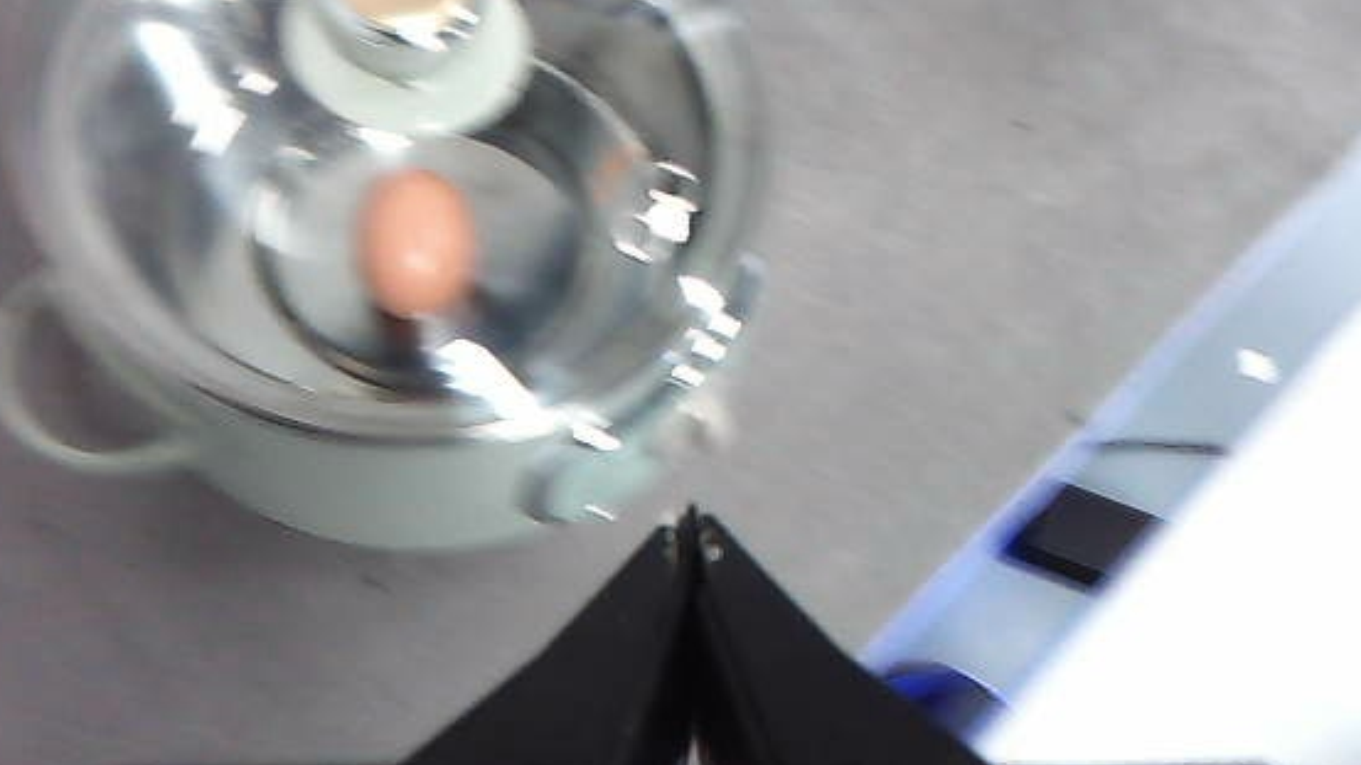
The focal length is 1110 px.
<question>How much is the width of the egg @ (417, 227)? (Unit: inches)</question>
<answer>1.8in</answer>
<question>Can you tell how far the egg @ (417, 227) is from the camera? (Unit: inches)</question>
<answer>16.7in</answer>
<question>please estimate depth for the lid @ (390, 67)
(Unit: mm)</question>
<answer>323mm</answer>
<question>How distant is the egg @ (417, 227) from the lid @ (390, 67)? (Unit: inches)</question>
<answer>4.3in</answer>
